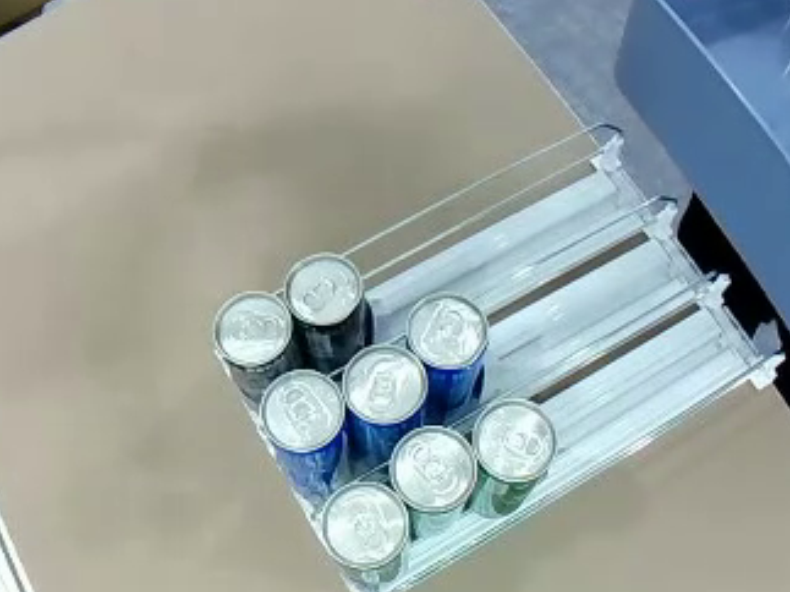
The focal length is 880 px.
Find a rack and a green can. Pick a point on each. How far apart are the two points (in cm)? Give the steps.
Rack: pixel (610, 331), depth ≈ 69.5 cm
Green can: pixel (512, 441), depth ≈ 52.3 cm
Difference in the image plane ≈ 12.2 cm
Depth difference = 69.5 − 52.3 = 17.2 cm
Straight-line distance = √(difference in the image plane² + depth difference²) = √(12.2² + 17.2²) = 21.1 cm
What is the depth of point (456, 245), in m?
0.715
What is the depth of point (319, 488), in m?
0.602
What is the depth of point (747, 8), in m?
0.530
